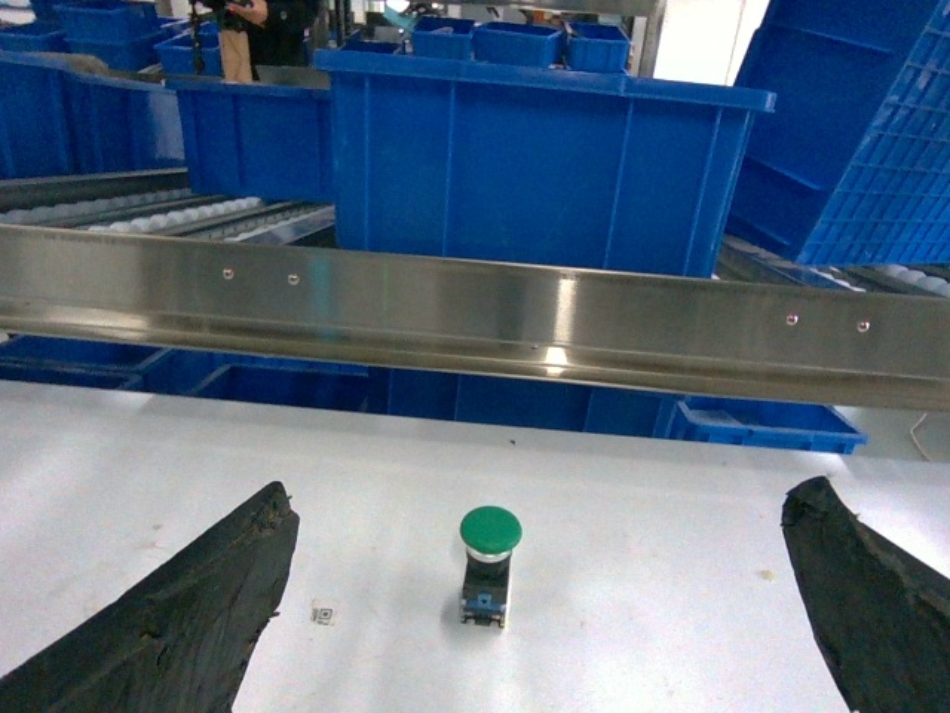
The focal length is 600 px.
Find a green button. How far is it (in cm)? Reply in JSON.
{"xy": [490, 528], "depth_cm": 36.8}
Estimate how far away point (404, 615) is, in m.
0.397
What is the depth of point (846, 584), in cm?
8.4
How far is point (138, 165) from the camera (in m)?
1.033
